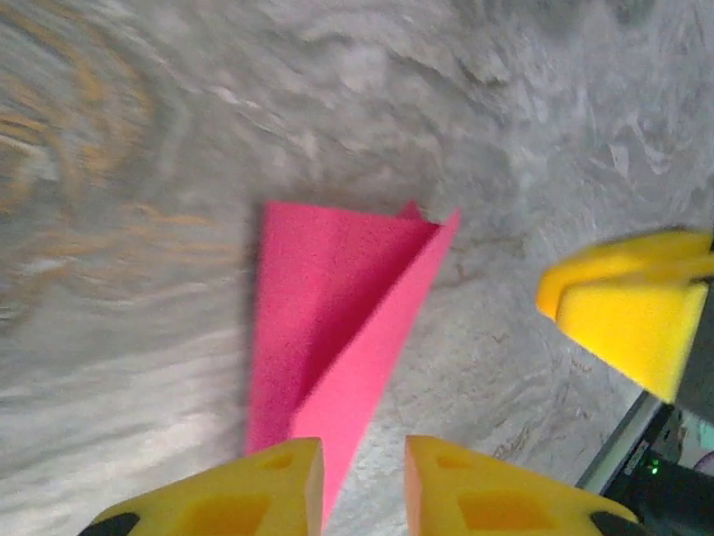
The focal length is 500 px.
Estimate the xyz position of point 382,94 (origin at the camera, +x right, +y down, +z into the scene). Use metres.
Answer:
(0.009, -0.063, 0.184)

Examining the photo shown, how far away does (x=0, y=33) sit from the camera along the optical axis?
107 millimetres

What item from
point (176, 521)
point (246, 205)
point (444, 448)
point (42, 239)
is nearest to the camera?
point (176, 521)

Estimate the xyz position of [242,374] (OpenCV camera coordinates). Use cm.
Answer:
(-3.6, 3.3, 15.5)

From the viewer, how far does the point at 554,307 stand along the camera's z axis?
0.174 meters

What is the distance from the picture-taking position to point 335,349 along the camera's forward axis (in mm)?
168

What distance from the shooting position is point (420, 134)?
20.0 centimetres

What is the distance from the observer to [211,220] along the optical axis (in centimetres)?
14.4

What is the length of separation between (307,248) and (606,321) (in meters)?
0.095

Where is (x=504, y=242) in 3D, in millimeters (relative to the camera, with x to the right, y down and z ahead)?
(73, -13, 249)

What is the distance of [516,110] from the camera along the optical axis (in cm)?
24.4

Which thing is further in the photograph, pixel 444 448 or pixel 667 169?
pixel 667 169

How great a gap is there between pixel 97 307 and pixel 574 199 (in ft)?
0.862

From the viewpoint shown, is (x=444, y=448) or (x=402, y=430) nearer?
(x=444, y=448)

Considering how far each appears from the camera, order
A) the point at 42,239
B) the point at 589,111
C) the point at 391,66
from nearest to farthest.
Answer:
the point at 42,239
the point at 391,66
the point at 589,111

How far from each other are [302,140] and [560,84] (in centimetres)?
17.8

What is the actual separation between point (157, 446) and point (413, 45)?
0.165 m

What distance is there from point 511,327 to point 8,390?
0.219 meters

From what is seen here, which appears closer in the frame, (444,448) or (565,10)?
(444,448)

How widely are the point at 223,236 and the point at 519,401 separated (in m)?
0.201

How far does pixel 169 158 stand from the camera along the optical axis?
0.134 m

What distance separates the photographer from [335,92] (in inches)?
6.67

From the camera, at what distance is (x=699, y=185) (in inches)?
18.29
